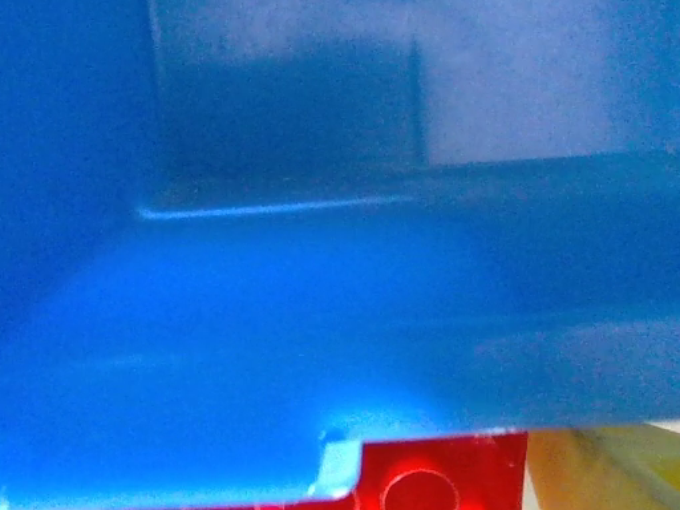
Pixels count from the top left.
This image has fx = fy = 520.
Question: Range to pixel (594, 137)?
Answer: It's about 8.9 centimeters away.

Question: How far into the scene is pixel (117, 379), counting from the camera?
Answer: Close to 3.9 centimeters.

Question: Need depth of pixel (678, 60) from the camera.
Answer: Pixel (678, 60) sits about 8.6 centimeters away.

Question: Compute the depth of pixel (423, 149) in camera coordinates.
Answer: I'd estimate 8.9 centimeters.

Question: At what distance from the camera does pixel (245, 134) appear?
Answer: 8.7 centimeters, roughly.

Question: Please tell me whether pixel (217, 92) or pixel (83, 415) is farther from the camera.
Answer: Pixel (217, 92), by depth.

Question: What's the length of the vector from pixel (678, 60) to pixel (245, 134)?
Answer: Close to 7.3 centimeters.

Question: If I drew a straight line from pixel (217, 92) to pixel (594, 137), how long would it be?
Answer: Straight line: 6.4 centimeters.

